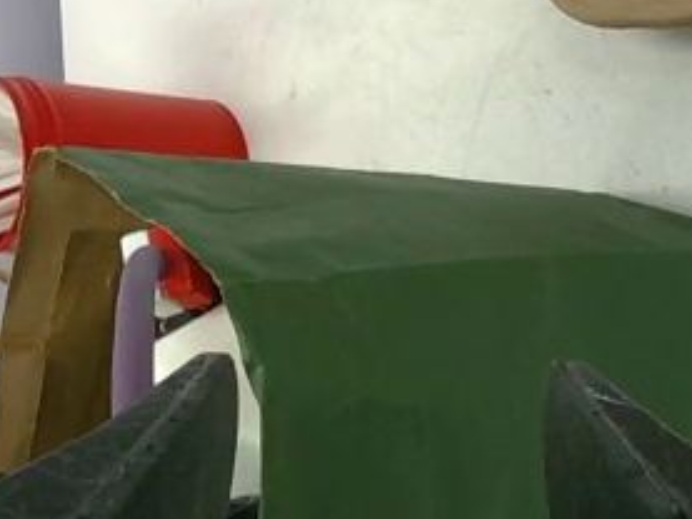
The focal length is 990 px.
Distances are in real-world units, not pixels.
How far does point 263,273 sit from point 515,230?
0.09m

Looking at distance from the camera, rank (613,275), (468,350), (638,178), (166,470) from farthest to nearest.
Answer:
(638,178), (613,275), (468,350), (166,470)

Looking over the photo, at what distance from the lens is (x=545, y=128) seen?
0.47 meters

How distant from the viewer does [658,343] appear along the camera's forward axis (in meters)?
0.30

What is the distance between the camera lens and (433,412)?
22.9cm

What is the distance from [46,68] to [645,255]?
726 mm

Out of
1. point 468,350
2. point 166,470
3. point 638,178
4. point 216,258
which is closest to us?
point 166,470

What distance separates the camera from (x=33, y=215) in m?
0.28

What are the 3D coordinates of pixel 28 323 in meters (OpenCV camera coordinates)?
(-0.092, 0.018, 0.291)

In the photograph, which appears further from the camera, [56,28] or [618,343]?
[56,28]

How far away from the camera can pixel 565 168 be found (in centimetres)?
46.6

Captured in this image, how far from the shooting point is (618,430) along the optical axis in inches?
4.23

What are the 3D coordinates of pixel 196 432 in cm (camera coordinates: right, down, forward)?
(-1.8, 2.1, 12.2)

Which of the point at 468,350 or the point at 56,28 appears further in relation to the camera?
the point at 56,28

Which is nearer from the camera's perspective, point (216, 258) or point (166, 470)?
point (166, 470)

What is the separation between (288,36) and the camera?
0.62m

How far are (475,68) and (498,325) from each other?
0.29 m

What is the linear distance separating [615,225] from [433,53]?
240 mm

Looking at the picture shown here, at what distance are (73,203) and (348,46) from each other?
12.73 inches

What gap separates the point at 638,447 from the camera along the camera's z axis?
102 mm

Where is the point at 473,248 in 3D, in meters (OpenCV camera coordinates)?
(0.032, -0.003, 0.246)

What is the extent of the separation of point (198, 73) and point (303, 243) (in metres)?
0.49

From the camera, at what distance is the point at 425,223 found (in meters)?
0.26
